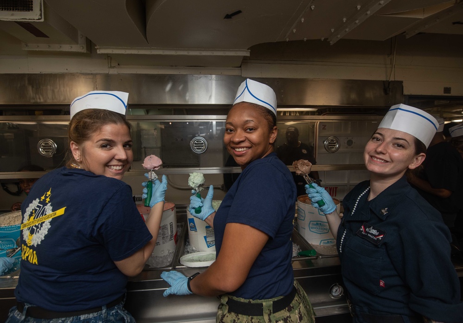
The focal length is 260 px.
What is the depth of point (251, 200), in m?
0.68
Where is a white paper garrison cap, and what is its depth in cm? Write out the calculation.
Location: (411, 122)
Edges: (385, 114), (436, 130)
Span in pixels = sqrt((436 - 385)^2 + (130 - 114)^2) = 53 px
True span: about 18.3 cm
Depth = focal length * true span / span in pixels = 260 * 18.3 / 53 = 89.8 cm
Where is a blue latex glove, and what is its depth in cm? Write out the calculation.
Location: (202, 204)
Edges: (196, 217), (211, 185)
Span in pixels = sqrt((211 - 196)^2 + (217 - 185)^2) = 35 px
True span: about 13.5 cm
Depth = focal length * true span / span in pixels = 260 * 13.5 / 35 = 100.3 cm
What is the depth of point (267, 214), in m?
0.67
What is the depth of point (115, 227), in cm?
70.8
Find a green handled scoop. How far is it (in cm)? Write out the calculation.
Location: (150, 187)
Edges: (146, 206), (152, 169)
Span in pixels = sqrt((152 - 146)^2 + (206 - 169)^2) = 37 px
True span: about 14.4 cm
Depth = focal length * true span / span in pixels = 260 * 14.4 / 37 = 101.2 cm
